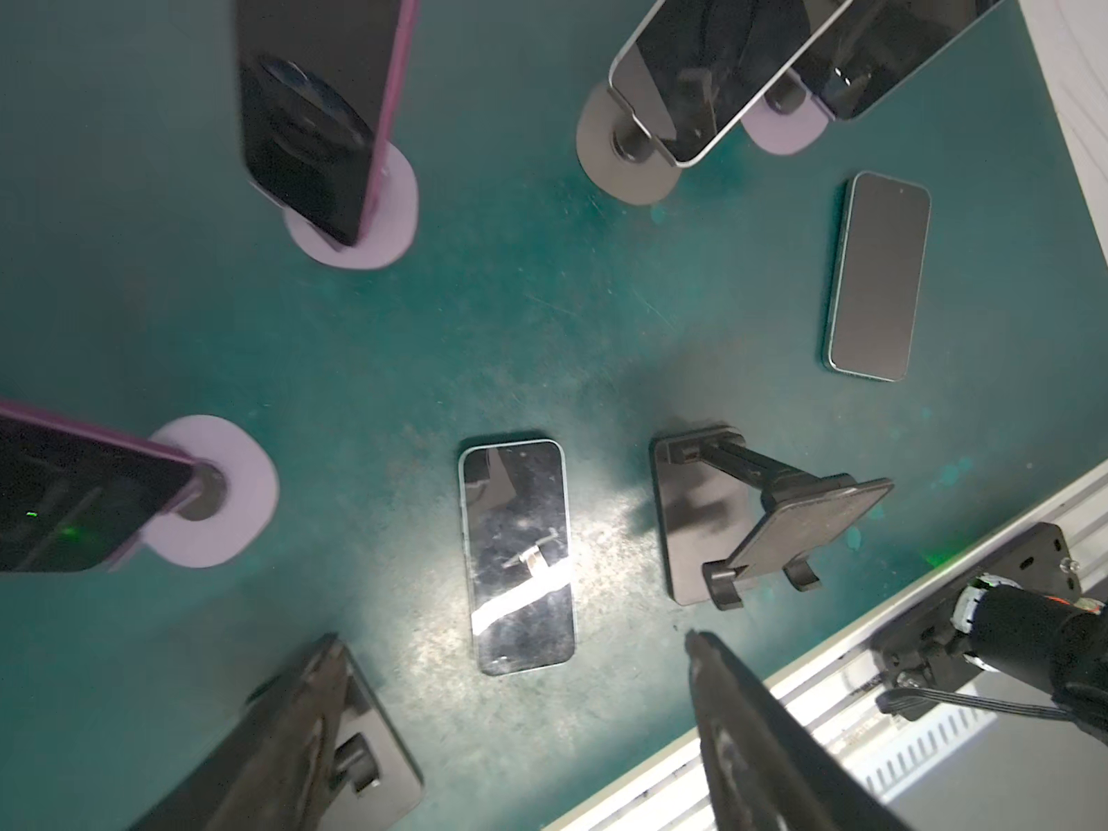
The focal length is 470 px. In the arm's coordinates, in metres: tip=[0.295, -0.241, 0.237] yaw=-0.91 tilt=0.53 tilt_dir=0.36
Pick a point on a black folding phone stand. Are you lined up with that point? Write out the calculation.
Black folding phone stand: at (705, 465)
Where the gripper would land: (460, 497)
Offset right in the picture ~ 0.175 m
Offset up in the picture ~ 0.016 m
Picture right, in the arm's axes = (cos(yaw), sin(yaw)) = (cos(-0.91), sin(-0.91)) = (0.614, -0.790)
Picture up, in the arm's axes = (-sin(yaw), cos(yaw)) = (0.790, 0.614)
Move = offset right * picture right + offset up * picture up = 0.175 * (0.614, -0.790) + 0.016 * (0.790, 0.614) = (0.120, -0.128) m
Goal = tip + move = (0.295, -0.241) + (0.120, -0.128) = (0.415, -0.369) m
Length of the move = sqrt(0.120**2 + (-0.128)**2) = 0.175 m
Lined up (within 0.02 m)? 0.175 >= 0.02, so no
